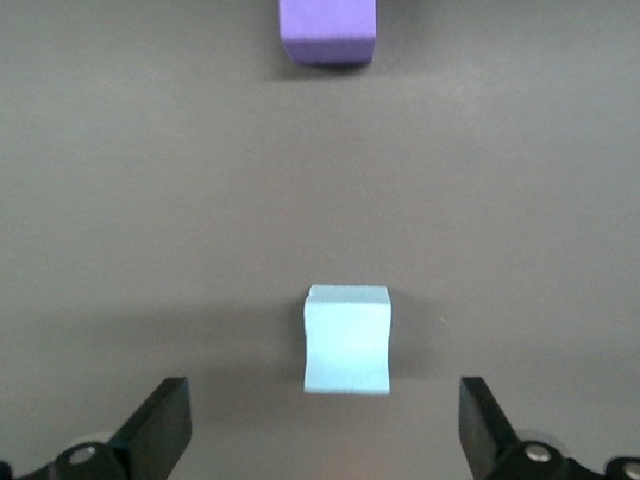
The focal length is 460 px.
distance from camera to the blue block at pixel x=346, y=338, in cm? 30.8 centimeters from the camera.
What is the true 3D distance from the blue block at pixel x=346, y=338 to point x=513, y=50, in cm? About 24.7 centimeters, straight-line.
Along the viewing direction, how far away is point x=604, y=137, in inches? It's roughly 13.3 inches from the lens.
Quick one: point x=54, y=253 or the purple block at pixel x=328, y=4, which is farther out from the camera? Farther: point x=54, y=253
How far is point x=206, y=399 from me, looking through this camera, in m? About 0.383 meters from the camera.
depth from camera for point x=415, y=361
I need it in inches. The depth is 14.5 inches.
